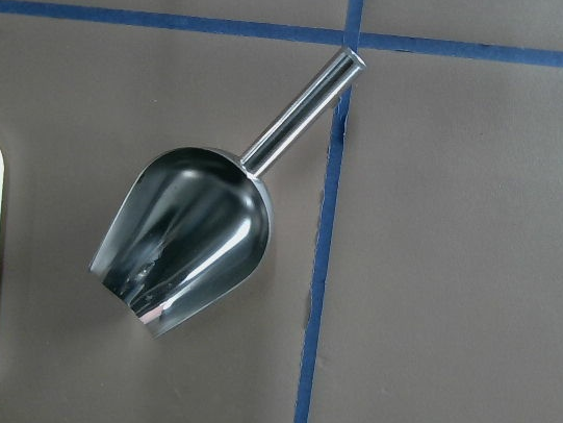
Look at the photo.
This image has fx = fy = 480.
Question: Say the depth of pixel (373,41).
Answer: The depth is 32.5 centimetres.

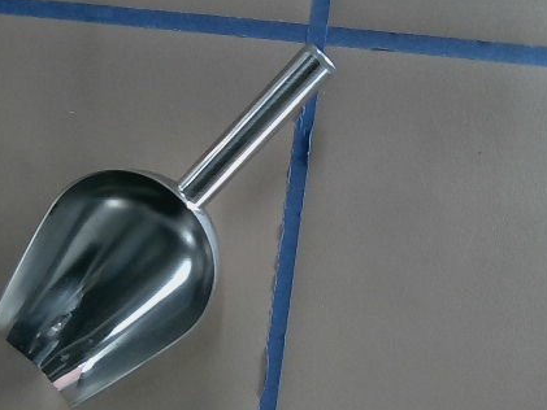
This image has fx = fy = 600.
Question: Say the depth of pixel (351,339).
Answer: The depth is 34.0 centimetres.

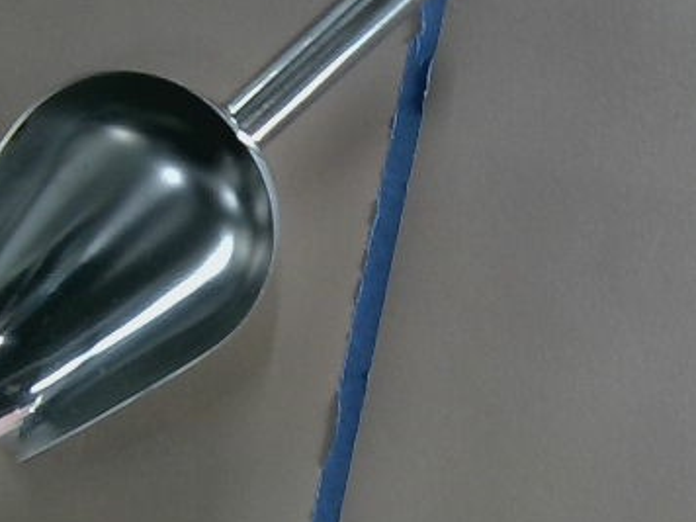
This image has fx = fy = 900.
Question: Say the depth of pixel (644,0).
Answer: The depth is 33.3 centimetres.

